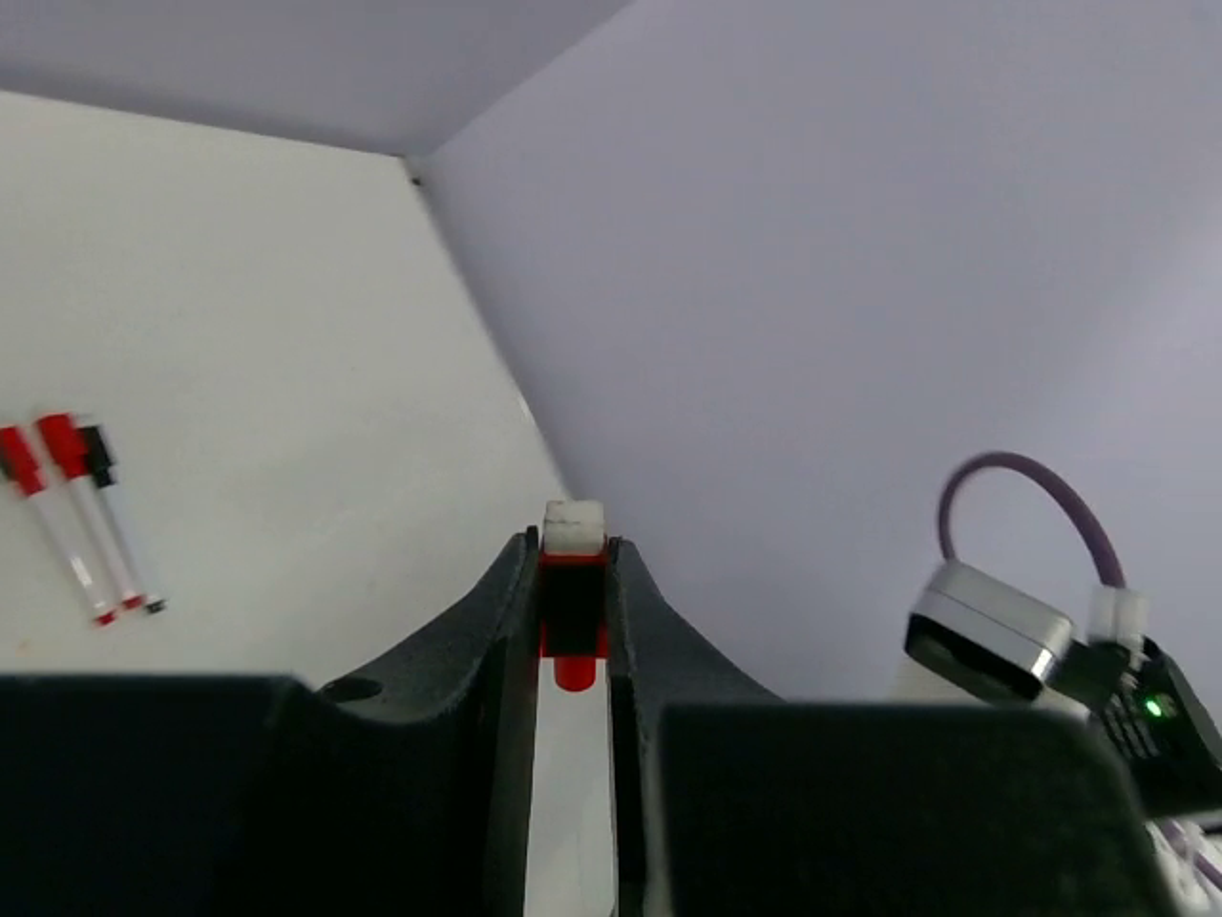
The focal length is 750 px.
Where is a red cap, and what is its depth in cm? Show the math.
Position in the image: (58, 428)
Edge pixels: (49, 415), (83, 475)
Apparent size = √((83 - 49)² + (475 - 415)²) = 69 px
Physical size ≈ 3.4 cm
Depth = focal length · physical size / apparent size = 750 · 3.4 / 69 = 37.0 cm
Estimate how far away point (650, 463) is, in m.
0.830
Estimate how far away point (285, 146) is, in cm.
62.4
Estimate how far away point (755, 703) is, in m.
0.034
